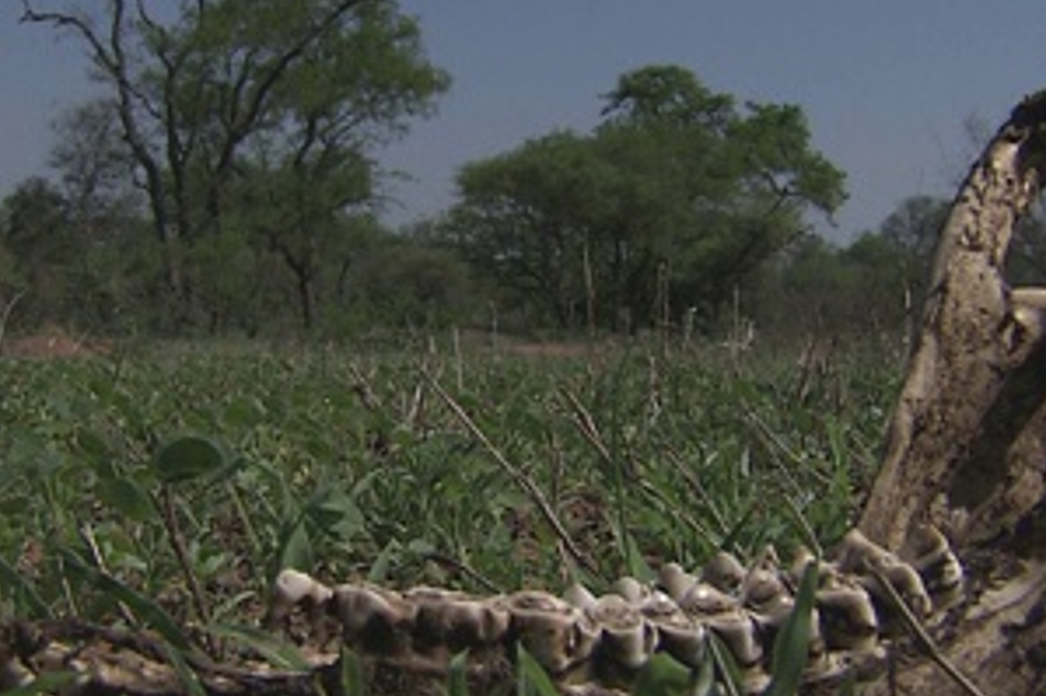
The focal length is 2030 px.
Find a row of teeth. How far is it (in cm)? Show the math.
Position in the image: (624, 613)
Edge pixels: (281, 627), (960, 578)
Size in the image = √((960 − 281)² + (627 − 578)²) = 681 px
True size ≈ 15.0 cm
Distance = focal length × true size ÷ size in the image = 2030 × 15.0 ÷ 681 = 44.7 cm
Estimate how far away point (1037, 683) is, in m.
0.472
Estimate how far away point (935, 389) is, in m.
0.573
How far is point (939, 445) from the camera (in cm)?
56.9
